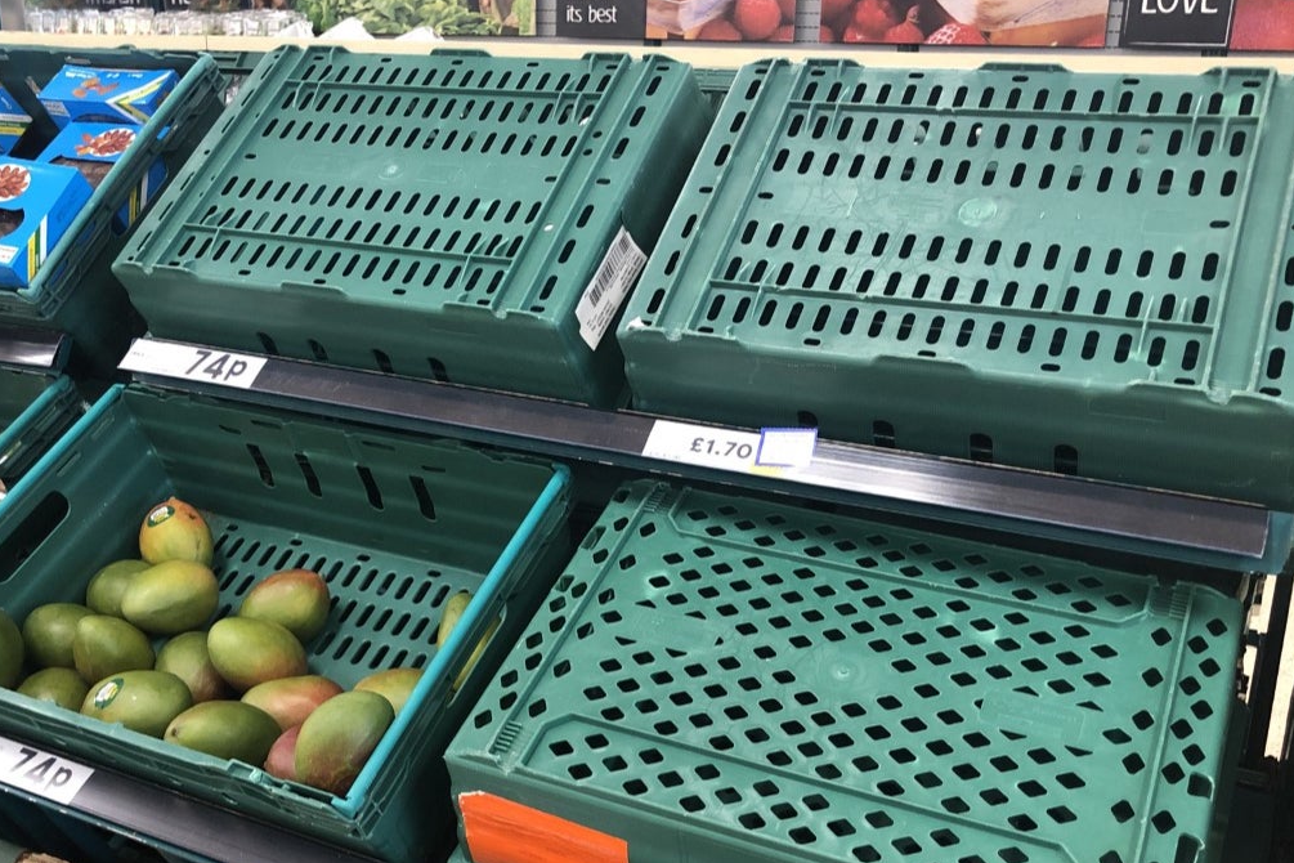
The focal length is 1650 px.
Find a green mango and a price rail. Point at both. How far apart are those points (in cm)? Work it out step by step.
Green mango: at (225, 730), depth ~ 152.1 cm
Price rail: at (751, 457), depth ~ 142.6 cm
Gap in the image plane ~ 53.6 cm
Depth gap = 152.1 - 142.6 = 9.5 cm
Straight-line distance = sqrt(gap in the image plane**2 + depth gap**2) = sqrt(53.6**2 + 9.5**2) = 54.4 cm
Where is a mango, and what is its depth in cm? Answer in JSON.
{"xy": [138, 701], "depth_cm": 158.2}
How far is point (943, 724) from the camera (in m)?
1.305
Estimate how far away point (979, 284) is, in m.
1.370
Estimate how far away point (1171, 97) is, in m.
1.407
